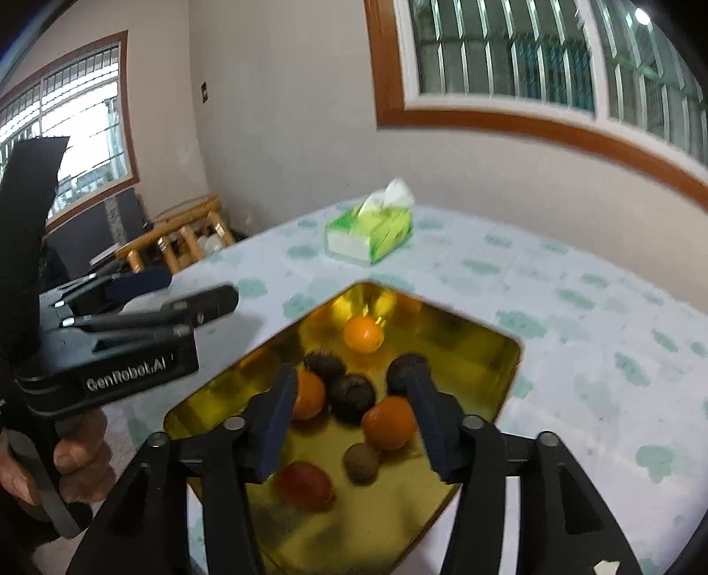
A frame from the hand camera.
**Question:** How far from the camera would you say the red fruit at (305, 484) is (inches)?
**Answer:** Approx. 5.4 in

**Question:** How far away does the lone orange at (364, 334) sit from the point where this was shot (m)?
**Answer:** Approx. 0.248 m

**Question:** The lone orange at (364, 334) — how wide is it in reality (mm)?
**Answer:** Approx. 39 mm

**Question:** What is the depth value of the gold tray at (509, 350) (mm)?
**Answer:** Approx. 196 mm

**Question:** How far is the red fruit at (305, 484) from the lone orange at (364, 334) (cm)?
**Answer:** Approx. 14.3 cm

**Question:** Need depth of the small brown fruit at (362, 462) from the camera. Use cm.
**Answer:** Approx. 15.5 cm

